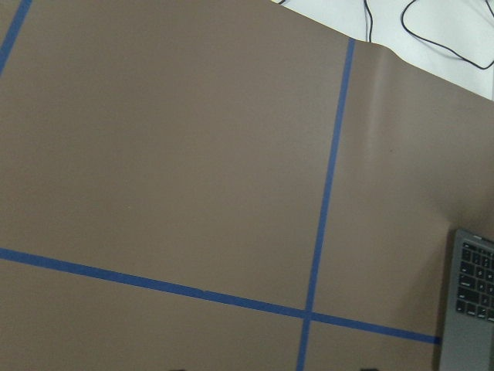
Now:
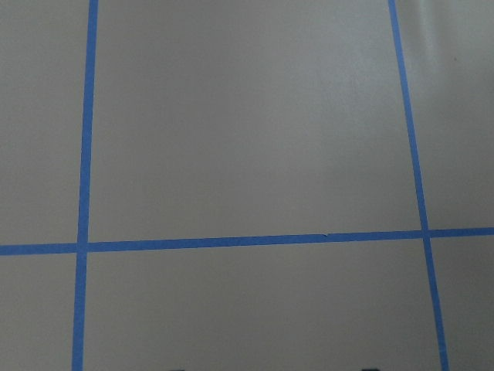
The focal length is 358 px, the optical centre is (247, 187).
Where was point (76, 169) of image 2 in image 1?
out of view
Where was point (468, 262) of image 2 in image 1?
[342, 354]
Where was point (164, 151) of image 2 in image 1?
[58, 162]
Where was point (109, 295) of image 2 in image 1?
out of view
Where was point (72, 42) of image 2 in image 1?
out of view
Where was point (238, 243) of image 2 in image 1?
[107, 277]
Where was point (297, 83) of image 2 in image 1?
[224, 129]
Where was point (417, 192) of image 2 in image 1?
[311, 270]
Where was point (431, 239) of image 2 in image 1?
[312, 322]
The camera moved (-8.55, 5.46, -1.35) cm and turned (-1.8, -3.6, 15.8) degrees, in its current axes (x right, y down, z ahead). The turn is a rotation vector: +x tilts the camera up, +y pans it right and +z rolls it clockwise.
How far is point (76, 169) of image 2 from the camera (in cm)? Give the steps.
In image 1: out of view, so can't triangulate
Depth by eye ≈ 39.0 cm
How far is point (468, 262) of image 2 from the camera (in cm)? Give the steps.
In image 1: (342, 354)
Lens distortion: small
With the camera's turn undone = (342, 354) rotated by (1.8, 3.6, -15.8) degrees = (406, 309)
Disparity in x = 406 − 468 = -62 px
Pixels from centre = 406 − 247 = 159 px
Depth = (focal length × move right − pixels from centre × move ahead) / disparity = (358 × (-8.55) − 159 × (-1.35)) / (-62) = (-3060.9 − (-214.65)) / (-62) = -2846.25 / (-62) = 45.9 cm
